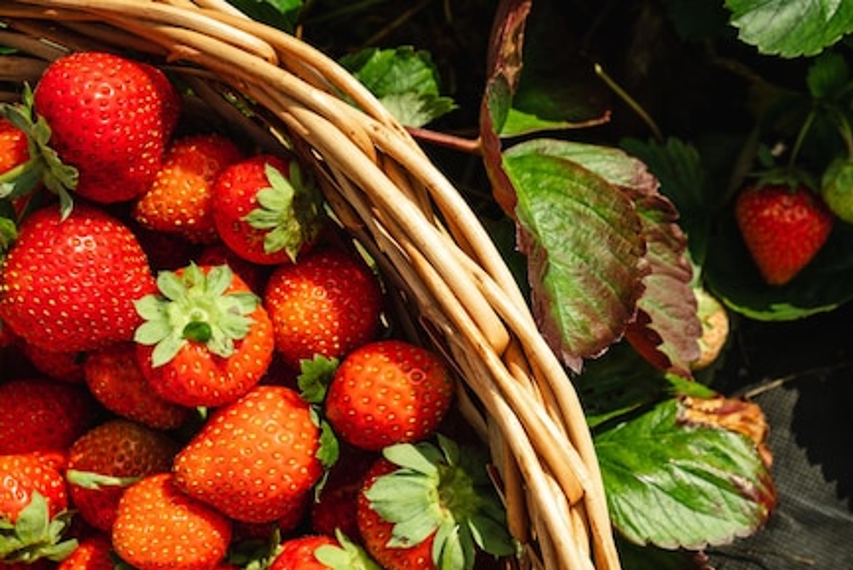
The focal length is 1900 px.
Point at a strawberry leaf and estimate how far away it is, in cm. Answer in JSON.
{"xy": [578, 245], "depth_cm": 51.6}
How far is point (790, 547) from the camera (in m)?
0.63
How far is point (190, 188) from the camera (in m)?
0.48
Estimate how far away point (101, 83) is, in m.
0.46
